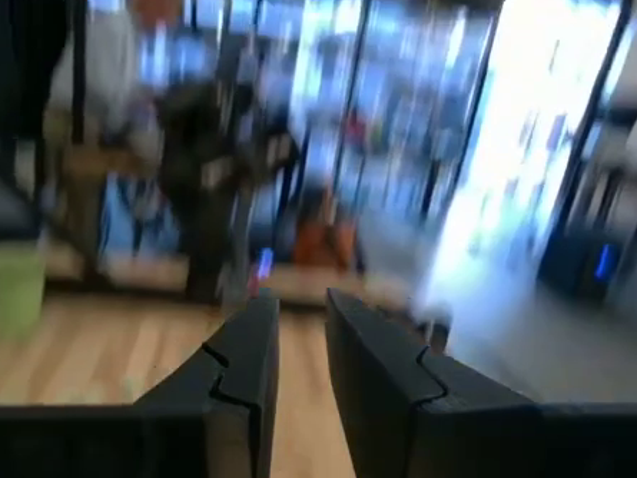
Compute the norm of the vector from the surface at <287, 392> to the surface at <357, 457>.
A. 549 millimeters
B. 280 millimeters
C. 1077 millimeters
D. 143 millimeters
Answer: A. 549 millimeters
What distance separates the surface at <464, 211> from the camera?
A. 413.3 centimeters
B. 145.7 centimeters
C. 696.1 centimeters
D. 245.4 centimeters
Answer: A. 413.3 centimeters
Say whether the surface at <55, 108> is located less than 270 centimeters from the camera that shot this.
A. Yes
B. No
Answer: A. Yes
